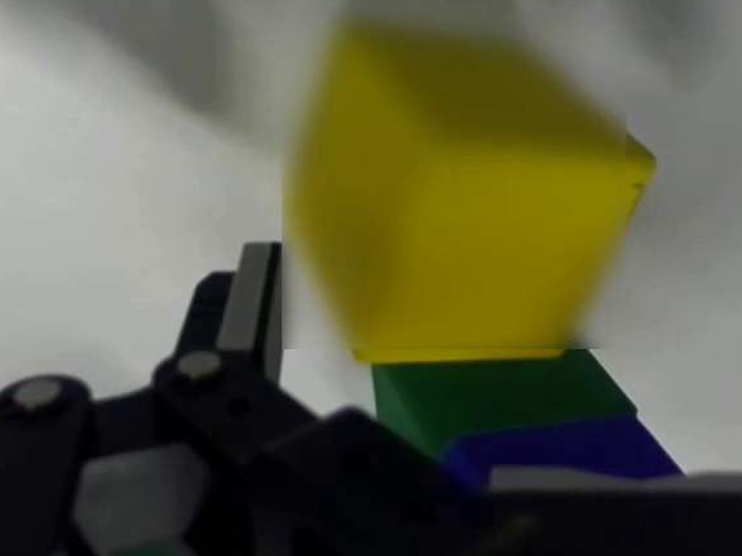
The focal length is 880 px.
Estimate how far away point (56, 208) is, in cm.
18.4
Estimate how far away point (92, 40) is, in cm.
16.8
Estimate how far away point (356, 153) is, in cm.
16.8
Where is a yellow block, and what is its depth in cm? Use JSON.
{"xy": [468, 179], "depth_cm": 15.0}
